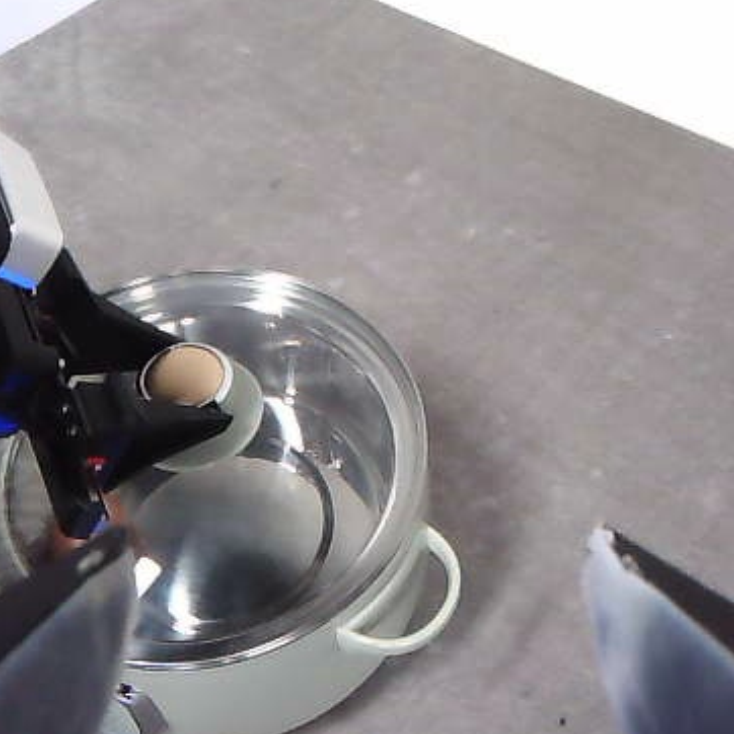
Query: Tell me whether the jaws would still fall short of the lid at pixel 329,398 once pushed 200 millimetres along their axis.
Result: yes
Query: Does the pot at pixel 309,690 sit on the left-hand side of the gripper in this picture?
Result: yes
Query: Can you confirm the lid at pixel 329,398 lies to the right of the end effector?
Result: no
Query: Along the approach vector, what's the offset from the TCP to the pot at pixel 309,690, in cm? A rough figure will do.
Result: About 26 centimetres, forward only.
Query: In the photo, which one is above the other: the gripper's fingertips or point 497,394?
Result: In the photo, point 497,394 is above the gripper's fingertips.
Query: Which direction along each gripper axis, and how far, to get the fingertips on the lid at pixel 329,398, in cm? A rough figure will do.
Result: The gripper should go 2 centimetres to the left, 14 centimetres down and 39 centimetres forward.
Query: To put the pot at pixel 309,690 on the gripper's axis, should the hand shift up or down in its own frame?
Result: Shift down.
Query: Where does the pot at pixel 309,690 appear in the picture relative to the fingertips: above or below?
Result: The pot at pixel 309,690 appears below the fingertips in the picture.
